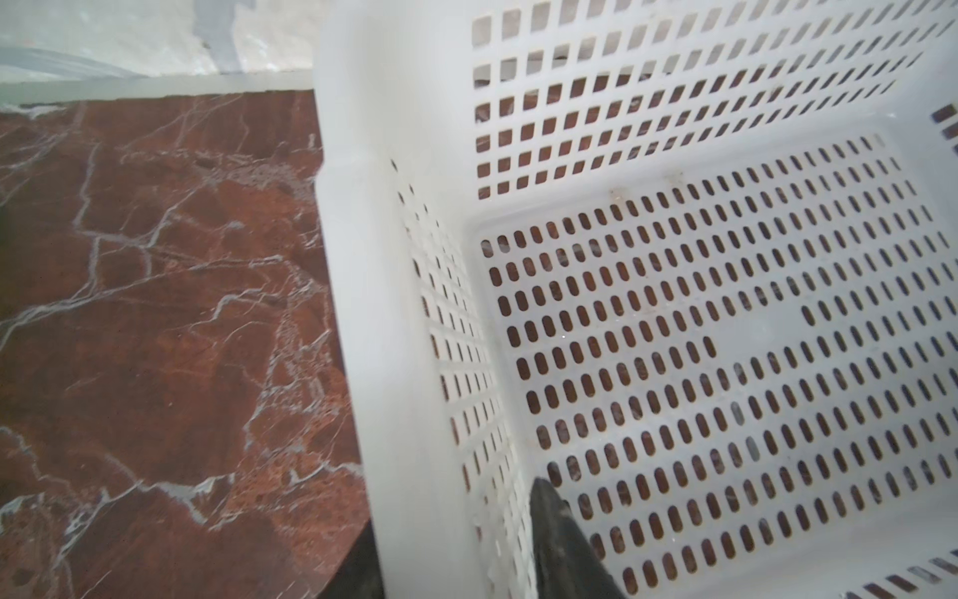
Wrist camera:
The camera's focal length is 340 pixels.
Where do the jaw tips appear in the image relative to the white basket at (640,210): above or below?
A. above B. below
B. below
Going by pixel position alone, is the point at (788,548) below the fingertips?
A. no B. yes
B. yes
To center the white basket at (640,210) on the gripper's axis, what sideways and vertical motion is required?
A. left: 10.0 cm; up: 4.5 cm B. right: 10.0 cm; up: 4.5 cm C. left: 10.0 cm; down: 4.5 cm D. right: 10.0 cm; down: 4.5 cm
B. right: 10.0 cm; up: 4.5 cm
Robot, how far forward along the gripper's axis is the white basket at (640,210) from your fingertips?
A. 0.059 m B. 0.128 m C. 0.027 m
B. 0.128 m
